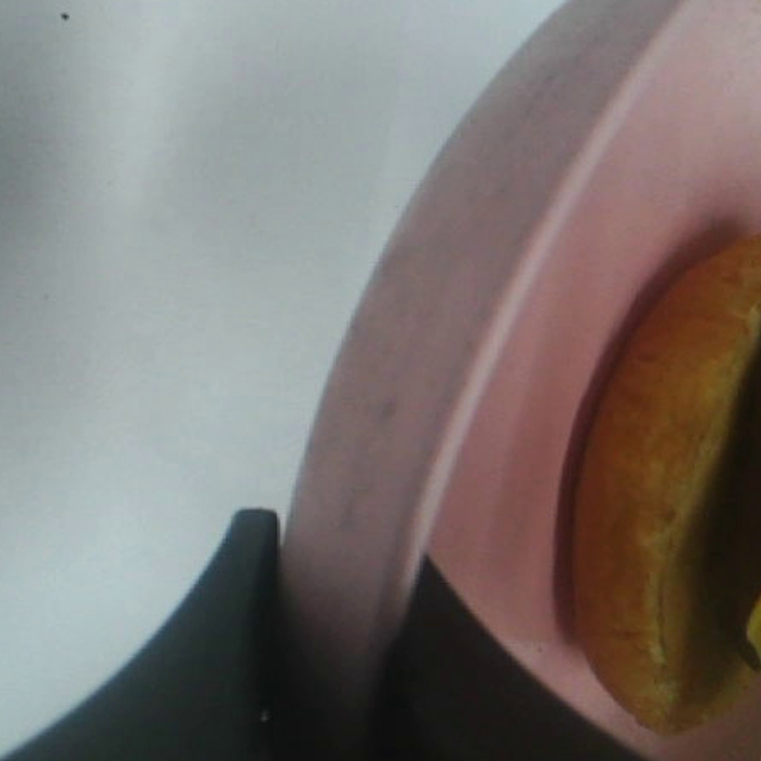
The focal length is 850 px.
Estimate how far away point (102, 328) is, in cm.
23.4
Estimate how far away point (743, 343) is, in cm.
14.2
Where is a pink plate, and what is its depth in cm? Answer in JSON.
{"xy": [400, 367], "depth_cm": 8.2}
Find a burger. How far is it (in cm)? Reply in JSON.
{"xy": [697, 483], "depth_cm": 14.3}
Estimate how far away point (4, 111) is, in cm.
20.8
